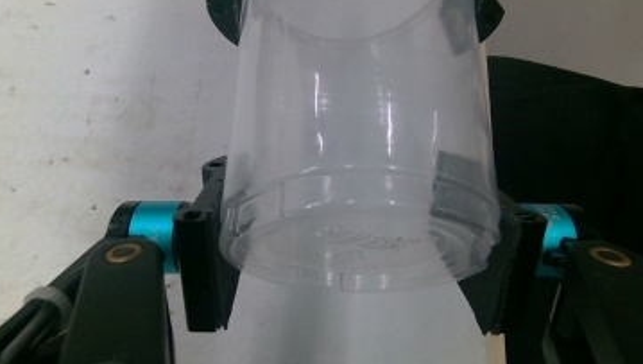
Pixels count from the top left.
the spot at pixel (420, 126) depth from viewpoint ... 7.7 centimeters
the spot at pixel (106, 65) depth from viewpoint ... 19.0 centimeters
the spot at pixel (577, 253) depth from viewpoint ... 7.3 centimeters
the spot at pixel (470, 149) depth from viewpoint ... 8.1 centimeters
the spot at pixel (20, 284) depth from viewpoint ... 16.1 centimeters
